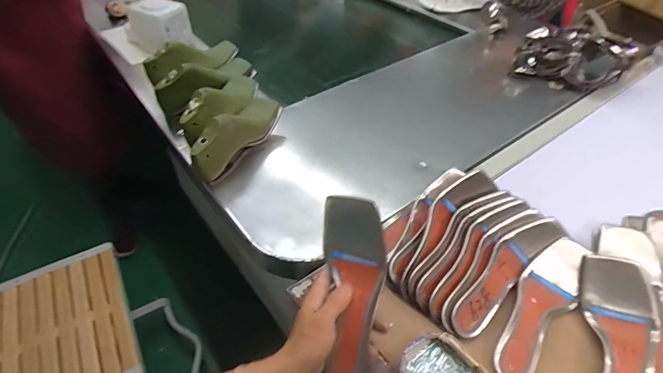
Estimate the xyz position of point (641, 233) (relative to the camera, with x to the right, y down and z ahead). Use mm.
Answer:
(442, 66, 555)

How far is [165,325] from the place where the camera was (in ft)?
3.935

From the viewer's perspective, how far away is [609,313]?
502 millimetres

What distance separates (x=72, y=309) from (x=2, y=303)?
14.1 centimetres

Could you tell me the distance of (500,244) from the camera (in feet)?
1.846

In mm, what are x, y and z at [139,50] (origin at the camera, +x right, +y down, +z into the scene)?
(-584, -413, 1182)

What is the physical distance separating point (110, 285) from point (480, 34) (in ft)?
4.059

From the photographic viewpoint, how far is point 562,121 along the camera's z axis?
84.5 cm

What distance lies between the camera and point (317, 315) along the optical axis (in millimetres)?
430

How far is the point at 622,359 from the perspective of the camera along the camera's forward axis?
1.490 feet

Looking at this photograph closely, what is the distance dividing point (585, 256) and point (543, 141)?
0.330 metres

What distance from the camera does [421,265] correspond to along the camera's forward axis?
1.742ft

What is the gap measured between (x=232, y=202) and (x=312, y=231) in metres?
0.184

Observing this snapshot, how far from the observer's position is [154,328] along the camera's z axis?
3.903 feet

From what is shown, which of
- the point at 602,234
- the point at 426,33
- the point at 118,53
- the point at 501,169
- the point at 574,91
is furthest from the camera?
the point at 426,33

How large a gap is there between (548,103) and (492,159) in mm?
358

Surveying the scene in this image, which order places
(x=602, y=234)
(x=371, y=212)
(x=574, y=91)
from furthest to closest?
(x=574, y=91) > (x=602, y=234) > (x=371, y=212)

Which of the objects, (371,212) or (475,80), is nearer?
(371,212)

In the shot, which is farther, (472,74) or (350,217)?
(472,74)

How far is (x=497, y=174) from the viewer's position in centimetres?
72.6

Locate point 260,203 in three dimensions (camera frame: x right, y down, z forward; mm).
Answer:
(-127, 31, 689)

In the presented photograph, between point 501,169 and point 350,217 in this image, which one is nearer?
point 350,217

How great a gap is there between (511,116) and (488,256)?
61.4 centimetres
